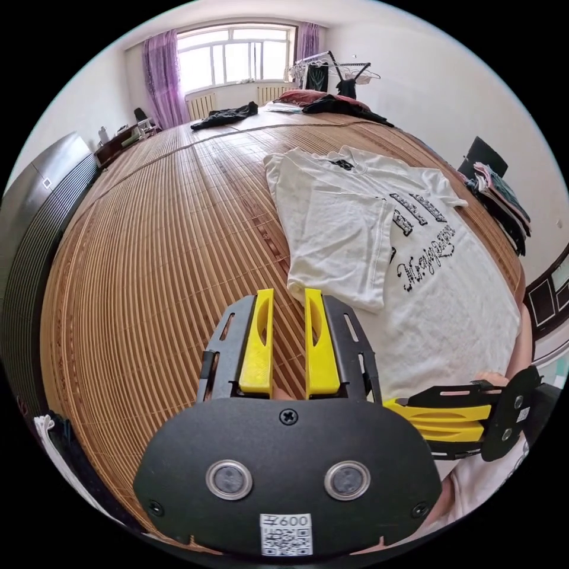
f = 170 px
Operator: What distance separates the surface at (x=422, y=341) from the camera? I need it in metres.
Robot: It's roughly 0.291 m from the lens.
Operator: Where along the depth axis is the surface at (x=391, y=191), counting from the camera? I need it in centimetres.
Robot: That's 52.6 cm.
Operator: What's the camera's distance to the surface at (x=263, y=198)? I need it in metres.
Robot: About 0.455 m from the camera.
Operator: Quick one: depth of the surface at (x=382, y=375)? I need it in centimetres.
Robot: That's 26.6 cm.
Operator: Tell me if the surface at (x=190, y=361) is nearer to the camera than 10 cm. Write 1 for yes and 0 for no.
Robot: 0
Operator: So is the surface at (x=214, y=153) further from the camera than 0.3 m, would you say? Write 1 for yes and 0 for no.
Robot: 1
